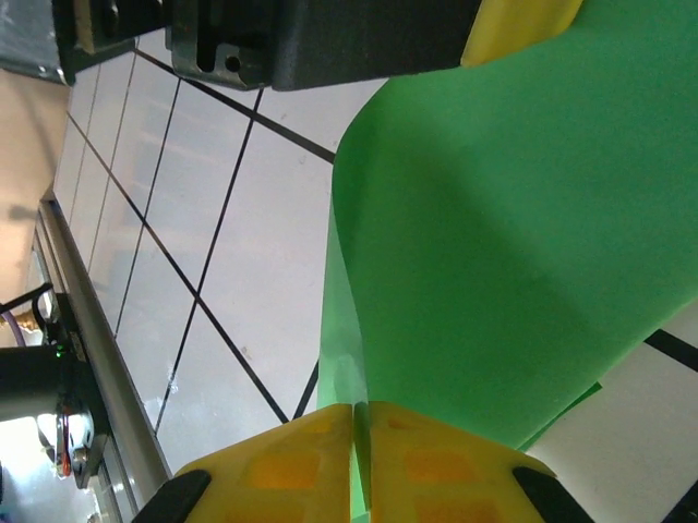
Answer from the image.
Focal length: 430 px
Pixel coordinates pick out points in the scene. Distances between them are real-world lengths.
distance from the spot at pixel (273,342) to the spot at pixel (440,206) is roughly 4 inches
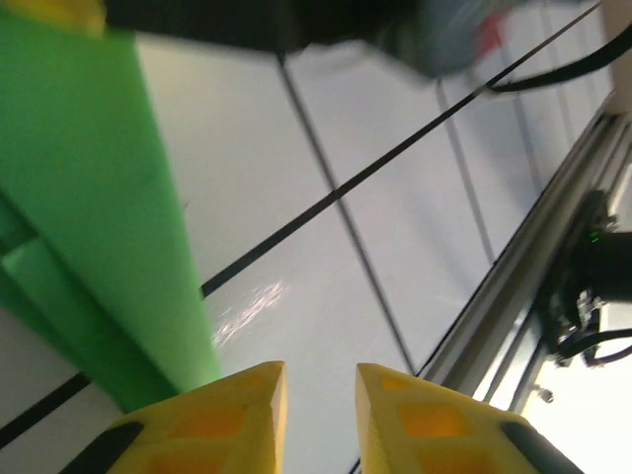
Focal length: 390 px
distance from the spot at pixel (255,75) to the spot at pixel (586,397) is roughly 16 inches
